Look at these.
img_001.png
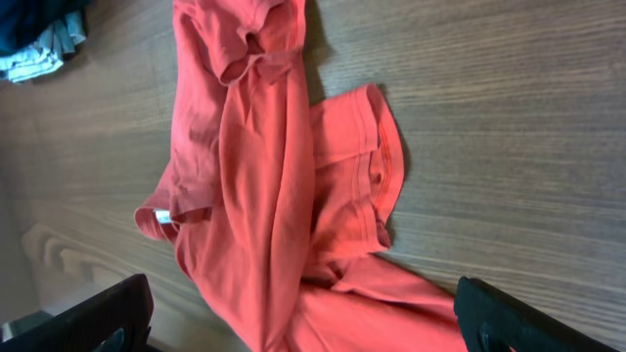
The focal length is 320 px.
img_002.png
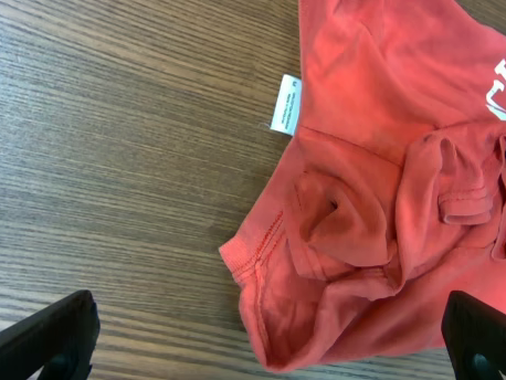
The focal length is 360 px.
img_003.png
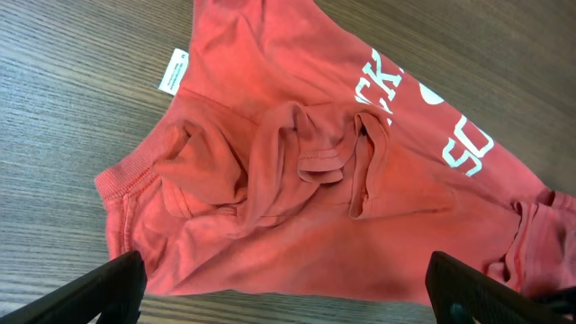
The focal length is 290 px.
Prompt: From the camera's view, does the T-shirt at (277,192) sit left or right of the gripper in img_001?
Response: left

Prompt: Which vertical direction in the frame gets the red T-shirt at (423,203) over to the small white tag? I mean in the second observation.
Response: up

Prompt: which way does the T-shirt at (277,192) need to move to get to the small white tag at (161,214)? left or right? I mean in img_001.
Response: left

